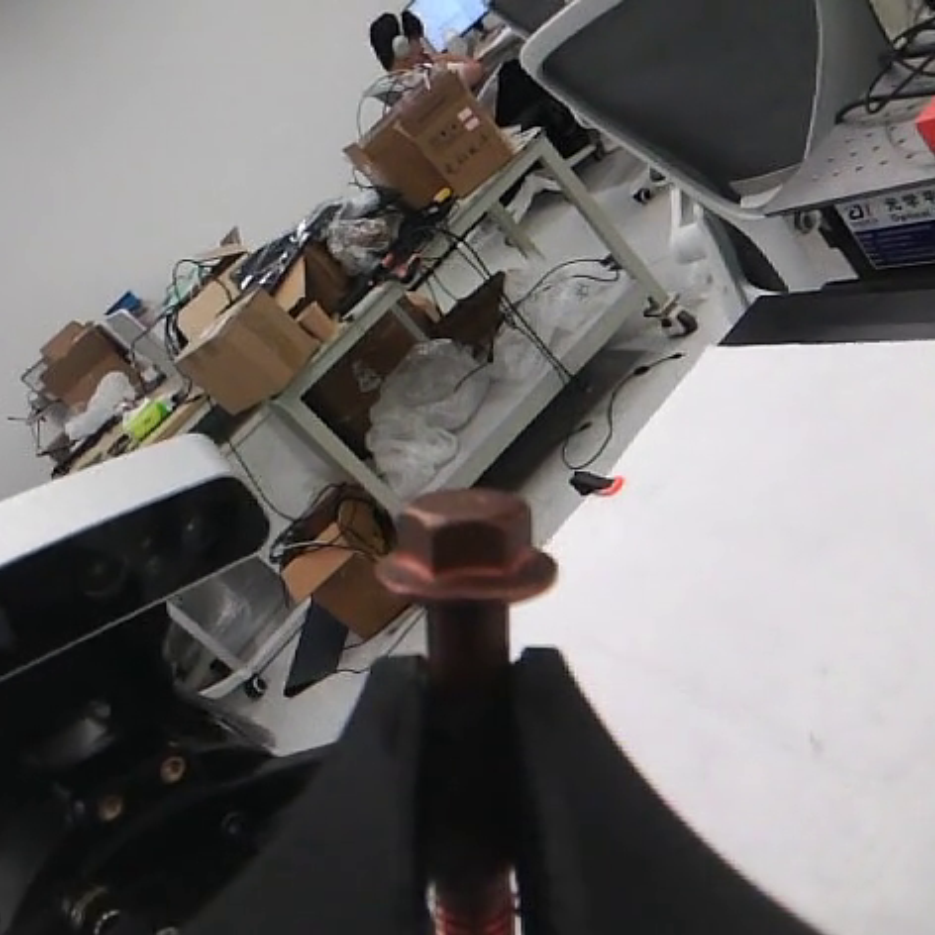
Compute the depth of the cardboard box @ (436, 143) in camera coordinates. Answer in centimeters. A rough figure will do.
Around 217 centimeters.
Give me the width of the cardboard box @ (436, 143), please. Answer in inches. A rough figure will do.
11 inches wide.
